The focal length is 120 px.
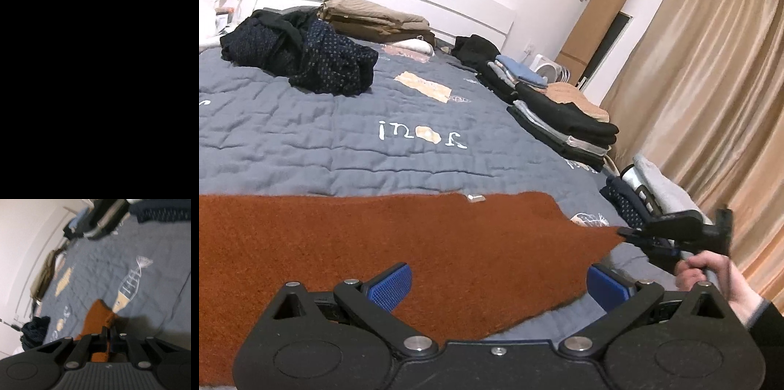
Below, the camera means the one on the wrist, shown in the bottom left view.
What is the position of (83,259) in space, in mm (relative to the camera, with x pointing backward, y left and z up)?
(-631, 65, 184)

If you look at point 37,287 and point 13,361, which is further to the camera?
point 37,287

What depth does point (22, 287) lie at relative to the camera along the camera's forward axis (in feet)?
5.13

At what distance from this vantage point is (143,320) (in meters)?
0.18

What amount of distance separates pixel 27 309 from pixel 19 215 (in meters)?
1.41

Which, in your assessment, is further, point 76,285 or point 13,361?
point 76,285

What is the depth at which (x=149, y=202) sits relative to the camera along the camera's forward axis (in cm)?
21.0

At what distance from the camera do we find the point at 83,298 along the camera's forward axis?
0.41 metres

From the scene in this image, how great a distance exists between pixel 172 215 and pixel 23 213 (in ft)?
6.09

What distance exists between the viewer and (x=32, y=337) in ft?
2.06

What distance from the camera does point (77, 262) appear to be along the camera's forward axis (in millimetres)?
731

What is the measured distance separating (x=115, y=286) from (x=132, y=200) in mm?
241

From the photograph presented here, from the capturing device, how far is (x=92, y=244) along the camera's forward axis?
61.9cm

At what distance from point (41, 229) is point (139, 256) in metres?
1.62

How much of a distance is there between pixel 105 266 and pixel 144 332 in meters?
0.25

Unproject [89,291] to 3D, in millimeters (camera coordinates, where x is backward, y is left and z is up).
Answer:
(-400, 21, 9)

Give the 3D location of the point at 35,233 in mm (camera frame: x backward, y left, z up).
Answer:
(-1391, 832, 829)

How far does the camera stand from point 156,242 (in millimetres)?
225

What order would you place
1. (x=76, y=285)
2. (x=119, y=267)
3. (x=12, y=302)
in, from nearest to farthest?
(x=119, y=267) < (x=76, y=285) < (x=12, y=302)

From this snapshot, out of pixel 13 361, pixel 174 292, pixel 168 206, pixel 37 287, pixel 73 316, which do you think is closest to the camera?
pixel 13 361

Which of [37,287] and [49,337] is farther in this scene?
[37,287]

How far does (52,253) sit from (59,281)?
2.153 feet

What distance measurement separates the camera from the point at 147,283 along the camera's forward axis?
0.20 meters
